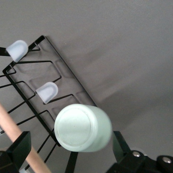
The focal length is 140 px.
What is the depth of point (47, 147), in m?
0.349
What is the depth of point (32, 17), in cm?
30.7
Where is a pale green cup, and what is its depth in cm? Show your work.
Position in the image: (82, 128)
Edge pixels: (83, 104), (83, 151)
Size in pixels = 151 - 104 = 47 px
Physical size ~ 5.4 cm
Depth = focal length * physical size / size in pixels = 140 * 5.4 / 47 = 16.1 cm
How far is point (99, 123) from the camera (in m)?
0.168
